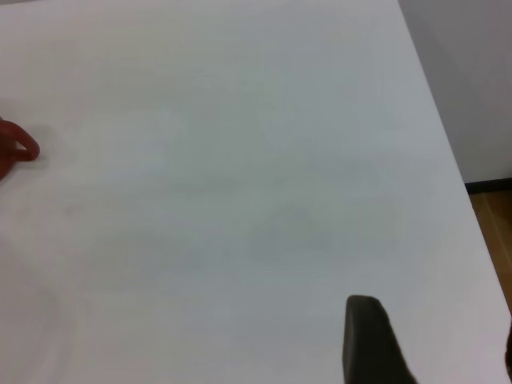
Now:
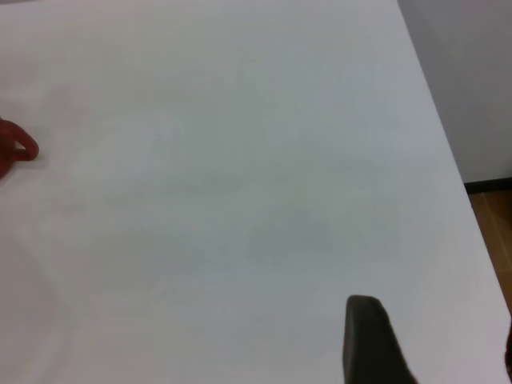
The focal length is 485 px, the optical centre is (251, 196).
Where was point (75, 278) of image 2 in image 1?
[75, 278]
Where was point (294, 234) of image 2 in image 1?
[294, 234]
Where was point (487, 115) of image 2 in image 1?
[488, 115]
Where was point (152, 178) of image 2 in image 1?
[152, 179]
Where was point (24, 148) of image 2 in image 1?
[25, 148]
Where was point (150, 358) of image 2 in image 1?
[150, 358]
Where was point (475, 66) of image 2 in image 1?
[475, 66]
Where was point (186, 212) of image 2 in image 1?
[186, 212]
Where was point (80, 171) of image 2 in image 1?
[80, 171]
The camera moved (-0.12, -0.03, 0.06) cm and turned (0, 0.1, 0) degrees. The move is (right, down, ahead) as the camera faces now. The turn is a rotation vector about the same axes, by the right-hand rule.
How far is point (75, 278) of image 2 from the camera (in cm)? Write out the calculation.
Match in image 1: (75, 278)
Lens distortion: small
Corrected for the turn = (75, 278) rotated by (0, -0.1, 0) degrees = (74, 278)
Shift in x = 74 − 75 = -1 px, too small to triangulate
Depth ≈ 49.2 cm
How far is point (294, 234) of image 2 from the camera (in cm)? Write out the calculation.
Match in image 1: (294, 234)
Lens distortion: small
Corrected for the turn = (294, 234) rotated by (0, -0.1, 0) degrees = (293, 234)
Shift in x = 293 − 294 = -1 px, too small to triangulate
Depth ≈ 51.5 cm
